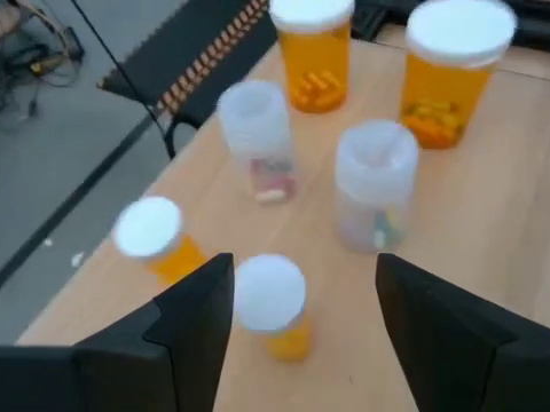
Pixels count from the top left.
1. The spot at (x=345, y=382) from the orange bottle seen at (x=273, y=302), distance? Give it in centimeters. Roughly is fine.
approx. 6 cm
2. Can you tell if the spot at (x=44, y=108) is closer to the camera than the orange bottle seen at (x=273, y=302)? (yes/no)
no
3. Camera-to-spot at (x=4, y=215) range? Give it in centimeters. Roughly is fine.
approx. 155 cm
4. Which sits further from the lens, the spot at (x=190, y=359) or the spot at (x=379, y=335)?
the spot at (x=379, y=335)
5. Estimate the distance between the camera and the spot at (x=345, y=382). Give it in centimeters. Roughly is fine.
approx. 15 cm
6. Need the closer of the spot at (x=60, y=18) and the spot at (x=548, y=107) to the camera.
the spot at (x=548, y=107)
